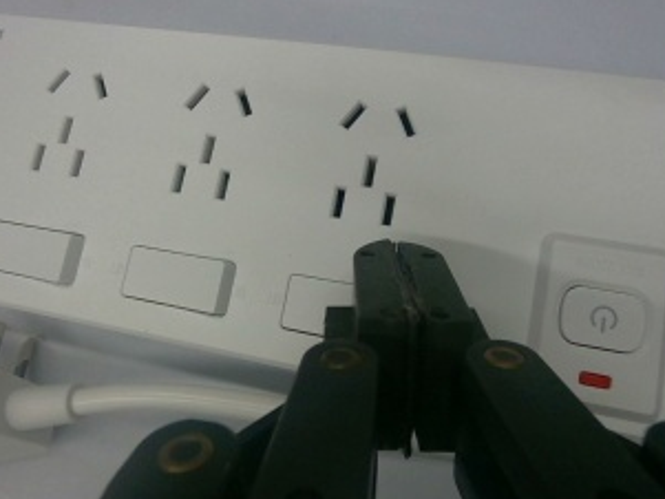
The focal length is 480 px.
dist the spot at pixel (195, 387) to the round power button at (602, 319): 10 centimetres
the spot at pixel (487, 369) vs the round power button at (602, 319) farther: the round power button at (602, 319)
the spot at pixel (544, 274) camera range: 11 centimetres
